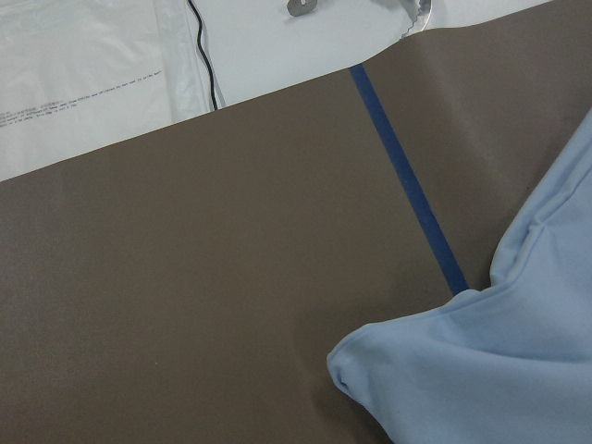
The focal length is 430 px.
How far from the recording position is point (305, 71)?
0.456 meters

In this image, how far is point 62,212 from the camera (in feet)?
1.012

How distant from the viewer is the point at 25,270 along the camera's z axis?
0.294 meters

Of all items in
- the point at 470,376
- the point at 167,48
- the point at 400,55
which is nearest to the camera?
the point at 470,376

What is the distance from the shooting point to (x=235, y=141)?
0.311 m

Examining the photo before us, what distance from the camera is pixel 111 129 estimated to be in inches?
18.21

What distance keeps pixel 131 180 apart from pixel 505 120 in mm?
262

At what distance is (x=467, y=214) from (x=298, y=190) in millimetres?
108

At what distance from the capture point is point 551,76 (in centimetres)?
29.4

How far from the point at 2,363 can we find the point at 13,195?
123 millimetres

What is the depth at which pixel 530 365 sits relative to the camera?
0.746ft

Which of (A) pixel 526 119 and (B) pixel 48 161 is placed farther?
(B) pixel 48 161

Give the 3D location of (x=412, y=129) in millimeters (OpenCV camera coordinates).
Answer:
(79, -65, 294)

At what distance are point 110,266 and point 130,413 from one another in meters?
0.094

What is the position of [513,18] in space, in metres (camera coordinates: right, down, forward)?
(0.161, -0.153, 0.318)

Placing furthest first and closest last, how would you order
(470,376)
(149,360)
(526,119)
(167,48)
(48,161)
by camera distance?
(167,48) > (48,161) > (526,119) > (149,360) > (470,376)

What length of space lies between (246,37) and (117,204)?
0.275m

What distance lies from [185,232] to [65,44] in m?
0.381

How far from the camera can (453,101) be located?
297mm

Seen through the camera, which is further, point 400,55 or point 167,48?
point 167,48

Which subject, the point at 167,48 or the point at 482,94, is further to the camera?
the point at 167,48

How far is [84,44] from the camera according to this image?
514 millimetres

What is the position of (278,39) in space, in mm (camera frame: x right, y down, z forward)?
(-19, -205, 477)
